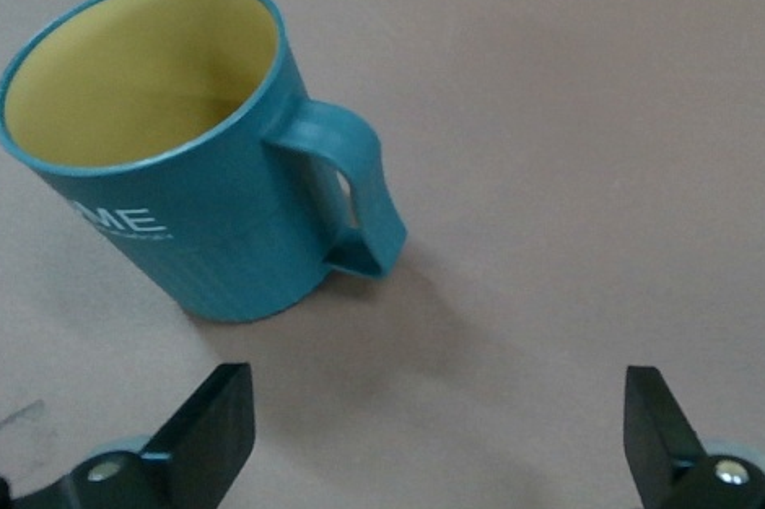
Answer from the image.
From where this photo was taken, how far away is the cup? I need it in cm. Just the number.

15.8

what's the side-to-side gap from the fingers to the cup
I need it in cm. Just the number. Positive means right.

-6.4

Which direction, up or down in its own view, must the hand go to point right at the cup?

up

